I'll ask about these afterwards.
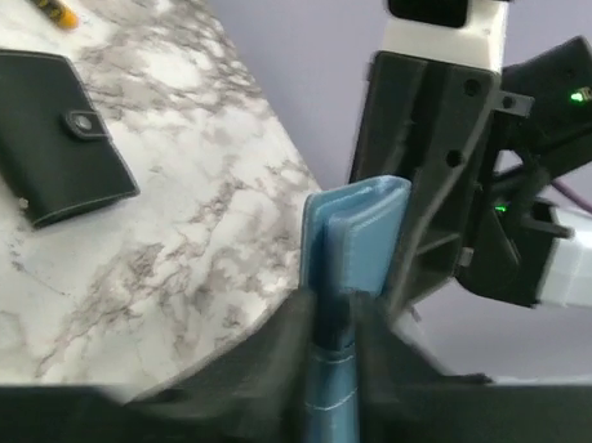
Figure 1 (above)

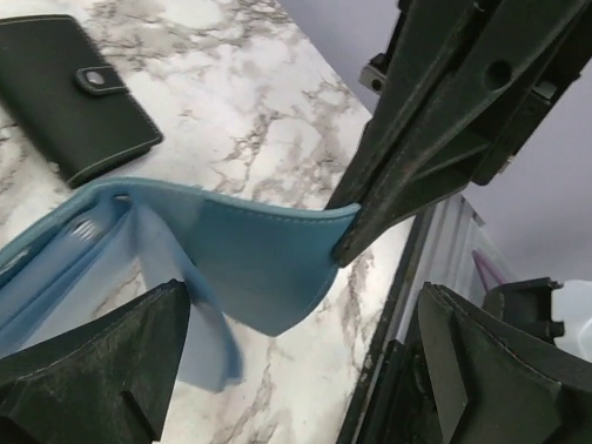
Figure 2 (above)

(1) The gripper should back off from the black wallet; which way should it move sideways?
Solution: right
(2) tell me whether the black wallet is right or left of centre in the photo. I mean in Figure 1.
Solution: left
